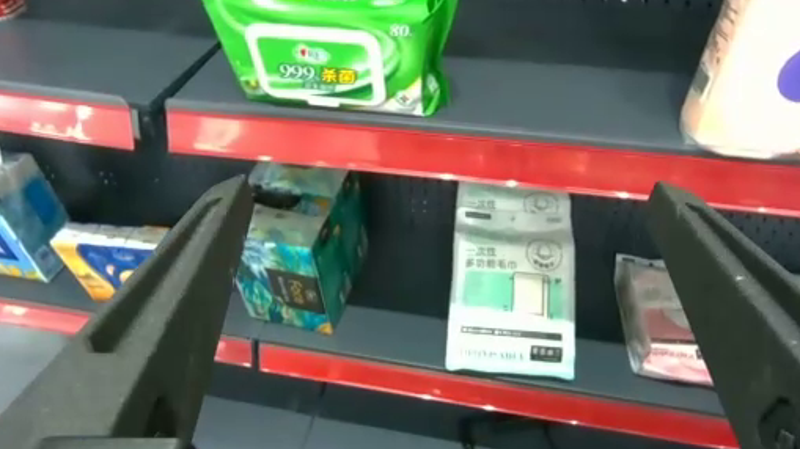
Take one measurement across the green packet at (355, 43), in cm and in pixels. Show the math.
Physical size ≈ 17.8 cm
Opposite edges: (218, 37), (443, 47)
Size in the image = √((443 - 218)² + (47 - 37)²) = 225 px
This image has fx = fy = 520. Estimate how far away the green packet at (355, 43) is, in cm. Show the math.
Distance = focal length · physical size / size in the image = 520 · 17.8 / 225 = 41.1 cm
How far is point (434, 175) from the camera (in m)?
0.43
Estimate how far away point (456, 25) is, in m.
0.58
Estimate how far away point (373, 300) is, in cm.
75.2
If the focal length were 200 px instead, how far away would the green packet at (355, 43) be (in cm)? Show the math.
Distance = focal length · physical size / size in the image = 200 · 17.8 / 225 = 15.8 cm
